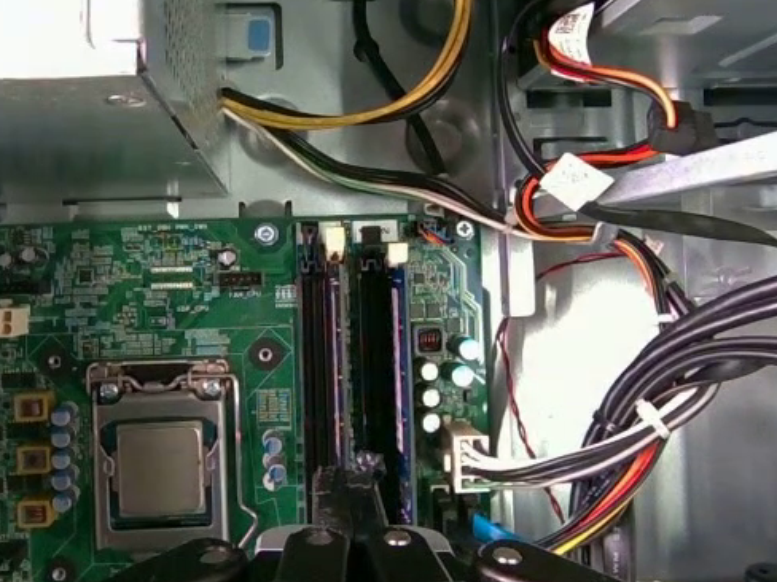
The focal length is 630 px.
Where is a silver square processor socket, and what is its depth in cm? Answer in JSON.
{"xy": [158, 458], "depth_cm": 21.9}
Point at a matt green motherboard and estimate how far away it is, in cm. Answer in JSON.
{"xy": [59, 403], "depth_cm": 22.3}
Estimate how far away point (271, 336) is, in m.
0.228
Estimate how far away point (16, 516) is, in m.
0.220
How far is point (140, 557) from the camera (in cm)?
22.0
